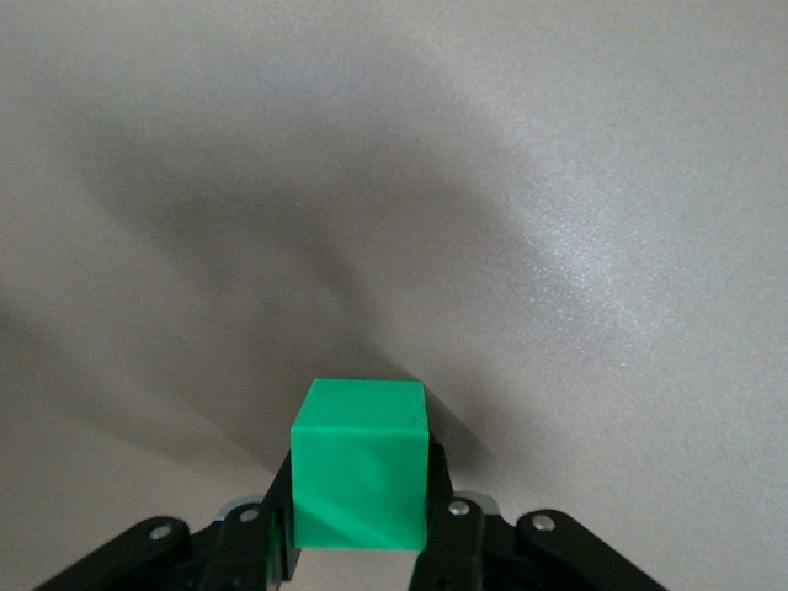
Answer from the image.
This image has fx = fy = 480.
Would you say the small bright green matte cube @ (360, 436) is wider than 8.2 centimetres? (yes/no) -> No.
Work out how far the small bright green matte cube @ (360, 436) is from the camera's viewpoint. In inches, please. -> 4.7 inches.
